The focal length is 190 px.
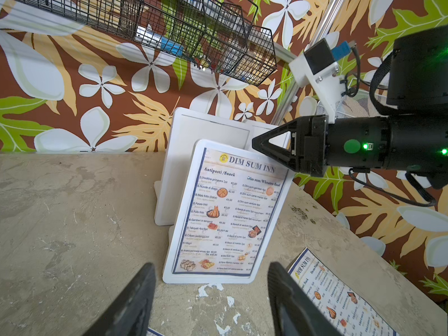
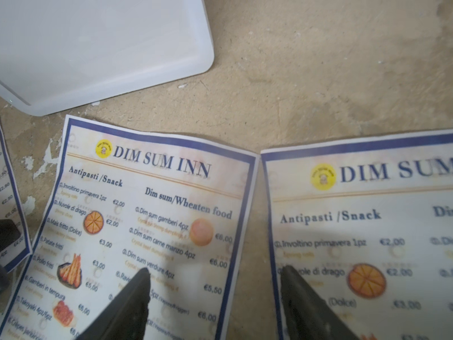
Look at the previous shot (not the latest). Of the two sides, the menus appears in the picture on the right.
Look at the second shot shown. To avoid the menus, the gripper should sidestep right.
